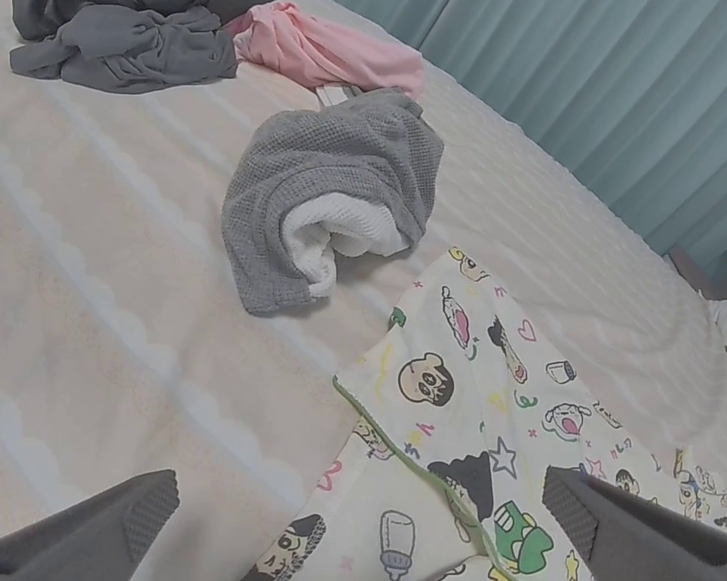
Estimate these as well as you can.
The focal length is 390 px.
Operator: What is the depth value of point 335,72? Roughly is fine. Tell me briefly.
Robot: About 471 mm.
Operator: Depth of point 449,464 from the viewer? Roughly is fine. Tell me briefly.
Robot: The camera is 223 mm from point 449,464.
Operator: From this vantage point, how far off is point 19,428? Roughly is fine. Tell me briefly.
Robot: It's 131 mm away.
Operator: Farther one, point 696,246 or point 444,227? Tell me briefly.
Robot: That's point 696,246.
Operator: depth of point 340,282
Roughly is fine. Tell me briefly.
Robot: Close to 294 mm.
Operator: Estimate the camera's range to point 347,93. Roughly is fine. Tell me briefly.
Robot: Approximately 479 mm.
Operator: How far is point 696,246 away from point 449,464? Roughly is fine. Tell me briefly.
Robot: roughly 1745 mm
